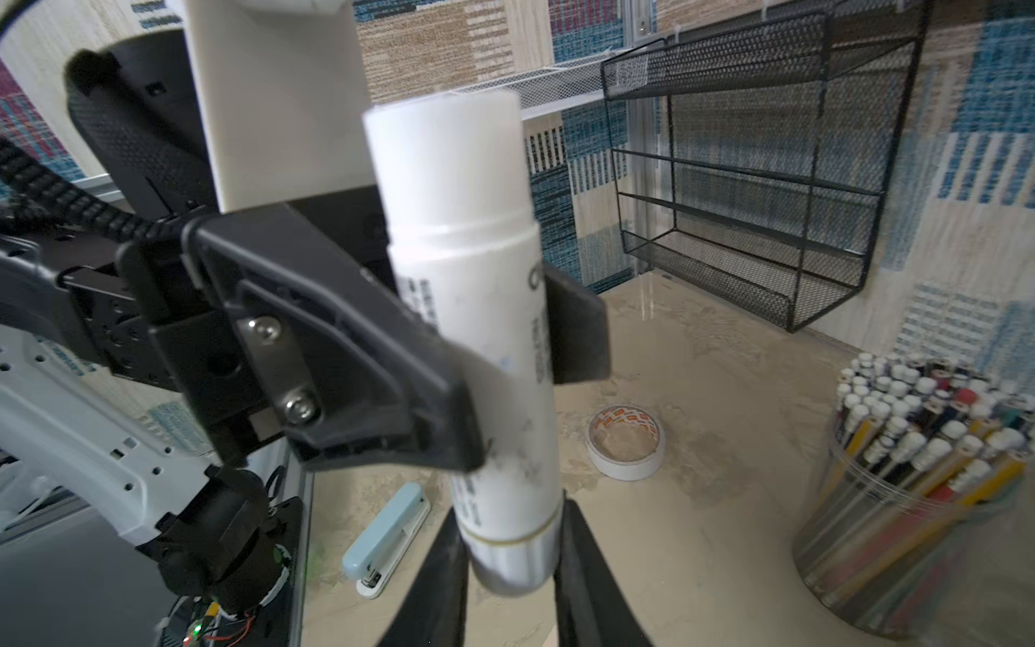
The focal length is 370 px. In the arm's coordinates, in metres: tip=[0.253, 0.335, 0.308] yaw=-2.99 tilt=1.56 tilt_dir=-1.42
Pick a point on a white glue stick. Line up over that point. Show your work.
White glue stick: at (447, 144)
Where the gripper would land: (507, 527)
Gap right in the picture ~ 0.010 m, ignoring height (the point only appears left of the landing spot because of the viewpoint)
Gap up in the picture ~ -0.009 m, ignoring height (the point only appears above the landing spot because of the viewpoint)
Picture right, in the arm's axes = (cos(yaw), sin(yaw)) = (cos(-2.99), sin(-2.99)) = (-0.989, -0.151)
Picture up, in the arm's axes = (-sin(yaw), cos(yaw)) = (0.151, -0.989)
Move = gap right * picture right + gap up * picture up = 0.010 * (-0.989, -0.151) + (-0.009) * (0.151, -0.989) = (-0.011, 0.007) m
Target = tip + move = (0.253, 0.335) + (-0.011, 0.007) = (0.242, 0.342) m
Distance to move = sqrt((-0.011)**2 + 0.007**2) = 0.013 m
Lined up before moving (within 0.02 m)? 0.013 < 0.02, so yes
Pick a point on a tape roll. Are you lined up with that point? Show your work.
Tape roll: at (627, 470)
Where the gripper would land: (507, 527)
Gap right in the picture ~ 0.080 m
Gap up in the picture ~ 0.221 m
Picture right, in the arm's axes = (cos(yaw), sin(yaw)) = (cos(-2.99), sin(-2.99)) = (-0.989, -0.151)
Picture up, in the arm's axes = (-sin(yaw), cos(yaw)) = (0.151, -0.989)
Move = gap right * picture right + gap up * picture up = 0.080 * (-0.989, -0.151) + 0.221 * (0.151, -0.989) = (-0.046, -0.231) m
Target = tip + move = (0.253, 0.335) + (-0.046, -0.231) = (0.207, 0.104) m
Distance to move = sqrt((-0.046)**2 + (-0.231)**2) = 0.236 m
Lined up (within 0.02 m)? 0.236 >= 0.02, so no
